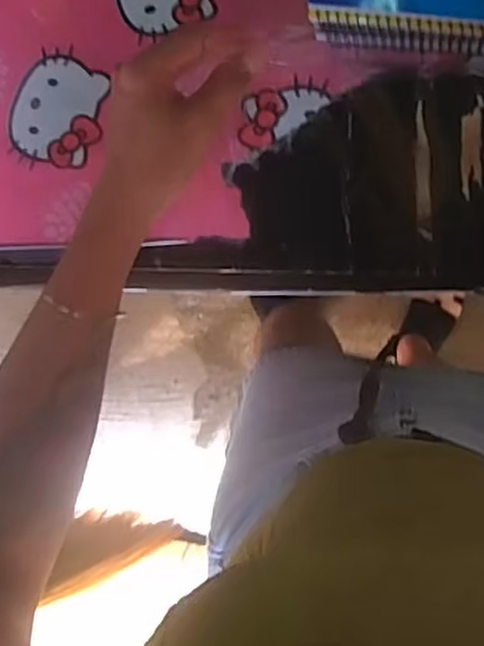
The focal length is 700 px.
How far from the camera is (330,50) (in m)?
0.47

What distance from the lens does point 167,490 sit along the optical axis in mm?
1527

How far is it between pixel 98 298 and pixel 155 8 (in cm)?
23.0

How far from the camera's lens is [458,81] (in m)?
0.45

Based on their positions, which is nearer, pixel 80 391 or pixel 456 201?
pixel 80 391

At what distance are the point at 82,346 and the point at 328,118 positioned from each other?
0.23 m

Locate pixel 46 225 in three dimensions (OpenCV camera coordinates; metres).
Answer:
(-0.148, -0.076, 0.532)

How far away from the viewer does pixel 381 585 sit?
0.851 ft

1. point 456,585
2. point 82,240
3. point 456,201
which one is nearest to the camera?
point 456,585

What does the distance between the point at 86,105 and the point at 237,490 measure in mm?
327

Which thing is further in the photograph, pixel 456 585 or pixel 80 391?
pixel 80 391

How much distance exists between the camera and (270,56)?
1.566ft

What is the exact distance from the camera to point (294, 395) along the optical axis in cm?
66.6

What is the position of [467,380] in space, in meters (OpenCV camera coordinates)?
(0.225, 0.055, 0.700)

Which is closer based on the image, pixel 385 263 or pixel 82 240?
pixel 82 240

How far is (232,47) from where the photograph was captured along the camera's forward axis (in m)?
0.39

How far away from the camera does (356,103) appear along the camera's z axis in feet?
1.54

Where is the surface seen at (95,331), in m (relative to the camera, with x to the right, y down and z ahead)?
(-0.085, 0.003, 0.418)

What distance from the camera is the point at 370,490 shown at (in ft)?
1.26

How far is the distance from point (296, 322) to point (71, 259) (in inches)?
19.79

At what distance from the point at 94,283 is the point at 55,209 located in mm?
144

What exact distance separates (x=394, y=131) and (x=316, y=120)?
5.6 centimetres

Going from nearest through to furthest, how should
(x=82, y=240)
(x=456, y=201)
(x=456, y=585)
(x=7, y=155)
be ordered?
(x=456, y=585) → (x=82, y=240) → (x=456, y=201) → (x=7, y=155)
